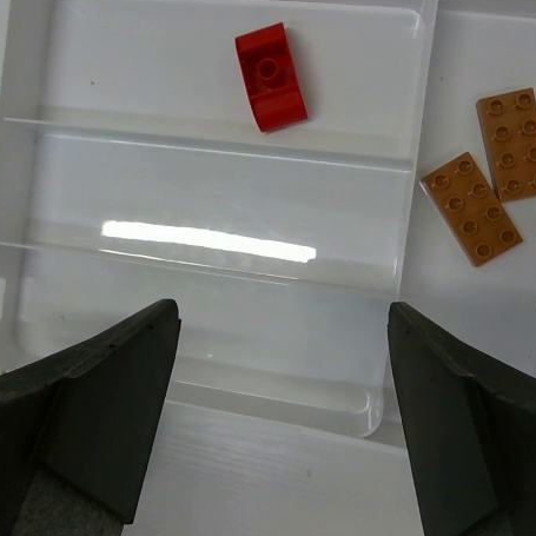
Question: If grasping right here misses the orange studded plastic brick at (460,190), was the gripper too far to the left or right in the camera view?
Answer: Left

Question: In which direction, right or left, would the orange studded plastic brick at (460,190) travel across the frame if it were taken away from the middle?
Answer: Right

